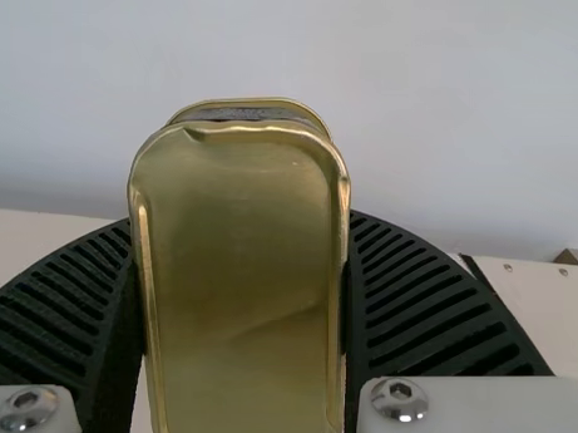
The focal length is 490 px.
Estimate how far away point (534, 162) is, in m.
0.704
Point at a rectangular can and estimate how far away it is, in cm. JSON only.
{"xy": [240, 185], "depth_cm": 10.4}
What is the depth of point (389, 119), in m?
0.567
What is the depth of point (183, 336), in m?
0.111
